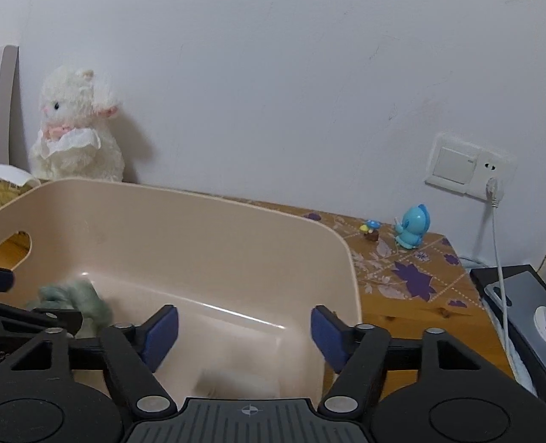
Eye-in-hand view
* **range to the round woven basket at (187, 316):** can't see any round woven basket
* **distance between point (273, 149) and point (90, 38):** 14.8 inches
* **the wall socket depth:** 18.6 inches
* **pixel of the small blue figurine:** (412, 228)
* **patterned table position in the image:** (412, 275)
